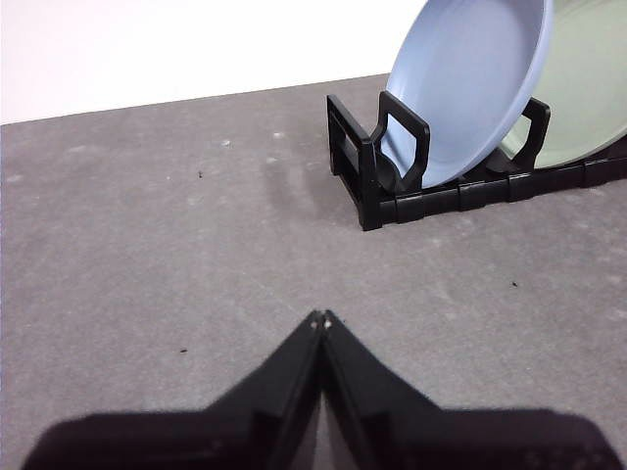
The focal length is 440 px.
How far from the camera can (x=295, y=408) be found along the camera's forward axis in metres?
0.09

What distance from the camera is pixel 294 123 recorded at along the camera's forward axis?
577mm

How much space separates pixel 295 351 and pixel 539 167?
0.34 metres

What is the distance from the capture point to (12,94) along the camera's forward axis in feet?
2.13

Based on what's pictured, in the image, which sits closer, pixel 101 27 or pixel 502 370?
pixel 502 370

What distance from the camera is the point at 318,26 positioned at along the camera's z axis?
68.2cm

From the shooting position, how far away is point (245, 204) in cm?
41.5

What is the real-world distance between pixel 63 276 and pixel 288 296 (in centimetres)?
17.9

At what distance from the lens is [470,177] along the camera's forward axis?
0.37m

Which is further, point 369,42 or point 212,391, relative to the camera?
point 369,42

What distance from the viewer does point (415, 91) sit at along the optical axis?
0.44 m

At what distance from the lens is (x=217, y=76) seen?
0.69 meters

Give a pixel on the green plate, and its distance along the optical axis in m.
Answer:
(588, 88), 0.381 m

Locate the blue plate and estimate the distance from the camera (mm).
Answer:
[470, 88], 372 mm

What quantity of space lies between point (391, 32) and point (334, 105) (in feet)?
1.22

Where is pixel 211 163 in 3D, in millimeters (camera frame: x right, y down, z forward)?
(-122, -81, 495)

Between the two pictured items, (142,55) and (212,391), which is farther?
(142,55)

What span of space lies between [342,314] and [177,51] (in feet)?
1.79

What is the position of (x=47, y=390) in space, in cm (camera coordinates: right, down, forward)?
(-15.7, 8.9, 25.6)
